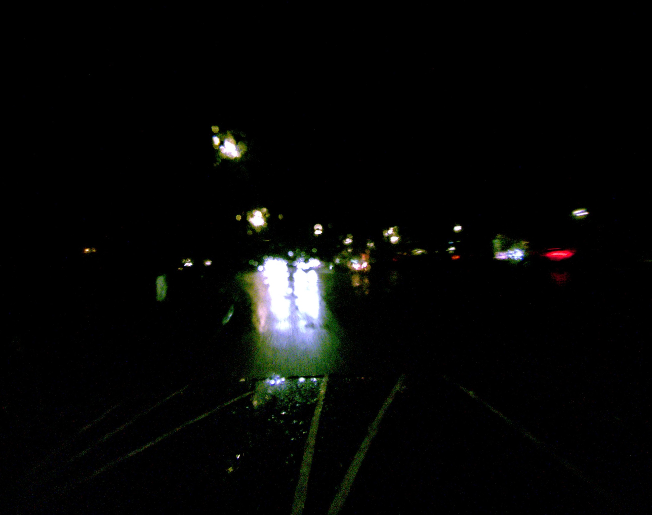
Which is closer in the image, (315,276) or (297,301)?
(297,301)

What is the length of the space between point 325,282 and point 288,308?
6.82 metres

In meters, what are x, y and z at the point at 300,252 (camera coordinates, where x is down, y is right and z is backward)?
(-2.37, -7.77, -67.78)

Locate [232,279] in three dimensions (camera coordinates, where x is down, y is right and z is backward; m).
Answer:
(1.89, -9.15, -22.16)

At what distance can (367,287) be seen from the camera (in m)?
12.0

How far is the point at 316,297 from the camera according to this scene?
9.70 m

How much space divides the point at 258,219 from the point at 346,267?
3065 cm

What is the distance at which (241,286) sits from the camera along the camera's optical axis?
52.3 feet

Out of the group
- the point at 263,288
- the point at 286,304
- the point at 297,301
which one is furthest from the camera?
the point at 263,288

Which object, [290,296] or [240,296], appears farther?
[240,296]

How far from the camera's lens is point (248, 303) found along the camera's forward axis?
9509mm

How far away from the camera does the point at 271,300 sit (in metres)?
9.89

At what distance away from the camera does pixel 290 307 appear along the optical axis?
814cm

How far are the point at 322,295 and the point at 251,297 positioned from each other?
3353 mm

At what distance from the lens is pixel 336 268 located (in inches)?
874

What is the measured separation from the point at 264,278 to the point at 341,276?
7356 millimetres

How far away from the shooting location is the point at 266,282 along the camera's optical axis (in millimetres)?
18191

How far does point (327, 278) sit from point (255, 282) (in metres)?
5.72

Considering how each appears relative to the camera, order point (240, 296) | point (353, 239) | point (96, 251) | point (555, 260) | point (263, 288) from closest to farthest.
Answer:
1. point (240, 296)
2. point (263, 288)
3. point (555, 260)
4. point (353, 239)
5. point (96, 251)

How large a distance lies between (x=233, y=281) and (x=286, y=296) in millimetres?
11716

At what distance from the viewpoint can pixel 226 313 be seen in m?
7.25

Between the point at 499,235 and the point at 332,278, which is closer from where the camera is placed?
the point at 499,235

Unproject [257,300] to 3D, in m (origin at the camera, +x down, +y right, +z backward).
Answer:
(1.73, -2.96, -9.75)
